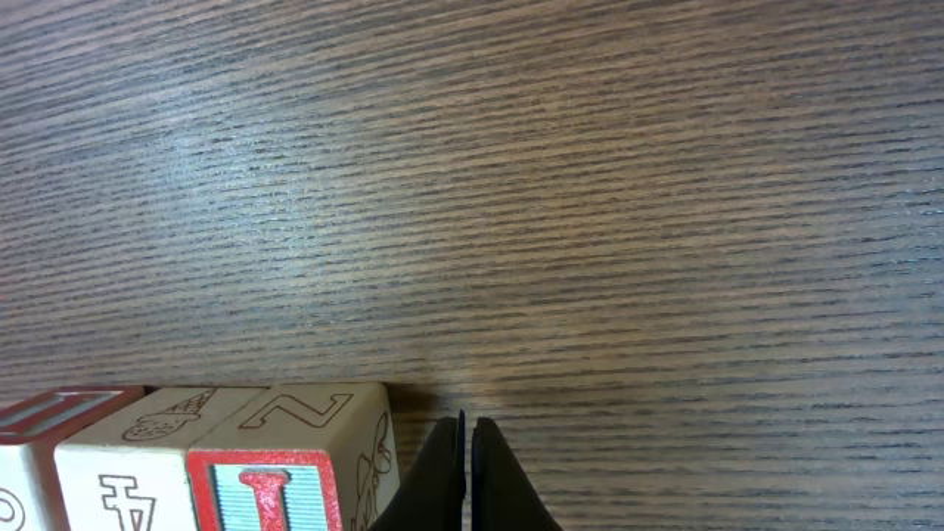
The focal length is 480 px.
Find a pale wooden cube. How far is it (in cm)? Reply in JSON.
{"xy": [120, 462], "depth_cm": 9.0}
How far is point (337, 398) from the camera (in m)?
0.10
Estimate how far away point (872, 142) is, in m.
0.09
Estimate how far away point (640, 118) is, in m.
0.10
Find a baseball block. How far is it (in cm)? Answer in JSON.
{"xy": [292, 465], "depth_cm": 8.5}
